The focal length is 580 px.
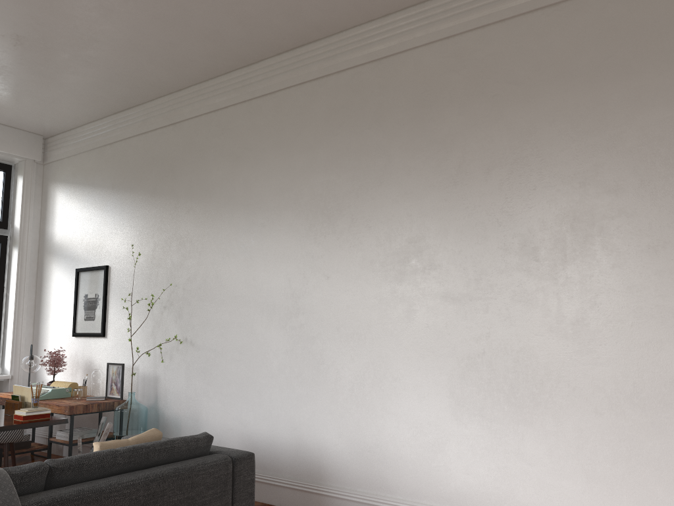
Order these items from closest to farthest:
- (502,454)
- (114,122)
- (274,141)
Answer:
(502,454) < (274,141) < (114,122)

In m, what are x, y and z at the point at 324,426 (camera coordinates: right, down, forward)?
(-0.10, 1.30, 4.73)

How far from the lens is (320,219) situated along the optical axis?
4.95m

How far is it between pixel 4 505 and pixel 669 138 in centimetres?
402

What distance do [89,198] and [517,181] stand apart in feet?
17.2

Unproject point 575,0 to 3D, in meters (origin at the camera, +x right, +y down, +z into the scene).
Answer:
(1.58, -1.76, 3.87)

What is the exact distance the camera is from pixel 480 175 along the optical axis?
13.6 feet

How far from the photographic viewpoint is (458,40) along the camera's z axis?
4351 millimetres

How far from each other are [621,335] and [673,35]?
183 cm

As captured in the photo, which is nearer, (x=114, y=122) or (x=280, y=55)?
(x=280, y=55)

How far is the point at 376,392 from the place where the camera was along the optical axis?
14.7 ft

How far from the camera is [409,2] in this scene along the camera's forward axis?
14.9ft

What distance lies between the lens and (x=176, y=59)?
5.51m

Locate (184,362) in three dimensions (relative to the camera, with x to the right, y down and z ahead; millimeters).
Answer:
(-1509, 959, 5781)

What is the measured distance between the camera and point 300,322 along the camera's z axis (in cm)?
497

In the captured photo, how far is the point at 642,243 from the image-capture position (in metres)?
3.50

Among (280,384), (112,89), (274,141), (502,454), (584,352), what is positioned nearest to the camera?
(584,352)

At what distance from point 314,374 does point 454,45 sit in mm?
2797

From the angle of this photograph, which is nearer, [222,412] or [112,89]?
[222,412]

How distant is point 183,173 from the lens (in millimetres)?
6072

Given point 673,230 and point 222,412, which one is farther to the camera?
point 222,412

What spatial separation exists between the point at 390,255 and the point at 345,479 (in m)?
1.78

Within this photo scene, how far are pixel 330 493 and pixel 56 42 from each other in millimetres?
4540
